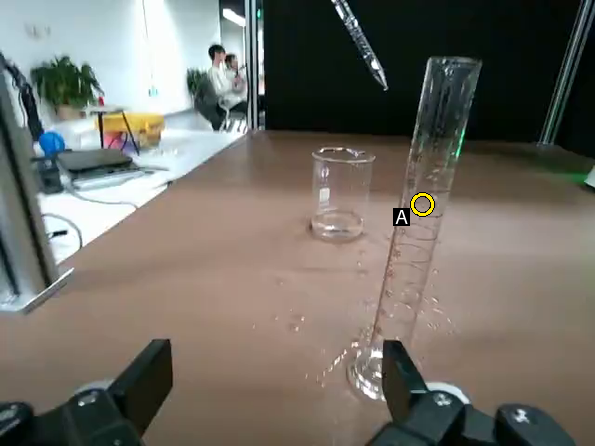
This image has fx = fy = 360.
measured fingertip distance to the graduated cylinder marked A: 12.0 cm
